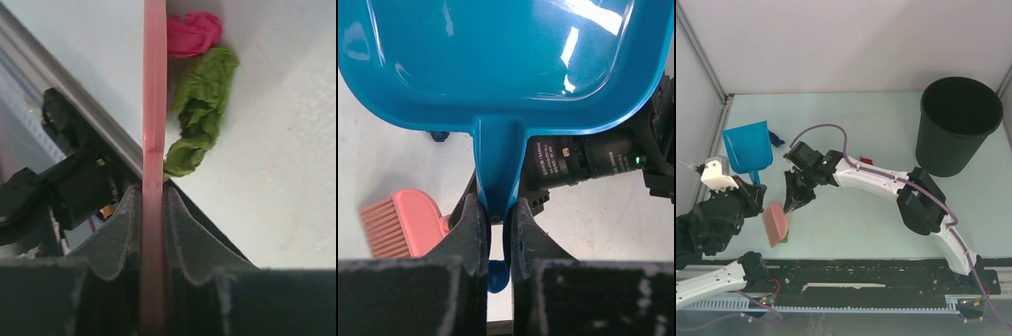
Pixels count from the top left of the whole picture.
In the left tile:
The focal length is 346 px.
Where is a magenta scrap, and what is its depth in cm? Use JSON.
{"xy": [193, 33], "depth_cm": 19.1}
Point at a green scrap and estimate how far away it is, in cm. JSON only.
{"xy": [202, 111], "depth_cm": 22.3}
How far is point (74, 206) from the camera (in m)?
0.311
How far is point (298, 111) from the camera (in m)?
0.188
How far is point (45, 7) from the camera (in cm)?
30.5
